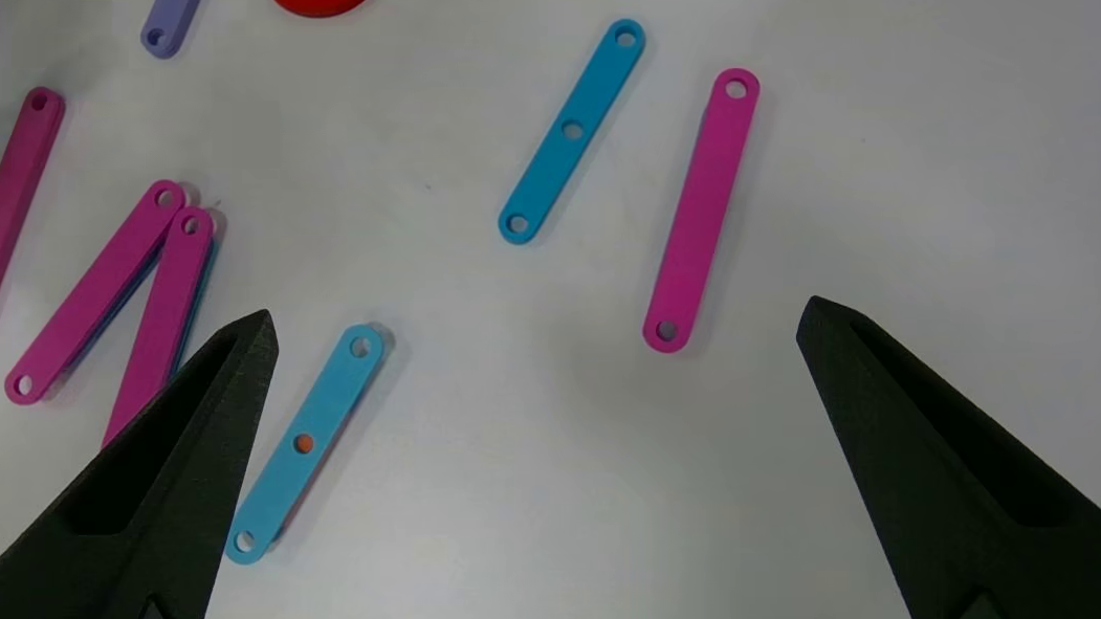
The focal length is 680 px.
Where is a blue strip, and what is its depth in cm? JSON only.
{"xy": [618, 52], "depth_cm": 31.6}
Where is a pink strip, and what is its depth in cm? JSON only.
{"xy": [17, 178], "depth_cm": 34.5}
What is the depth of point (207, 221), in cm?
32.4
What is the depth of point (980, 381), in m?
0.289
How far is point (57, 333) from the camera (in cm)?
32.7
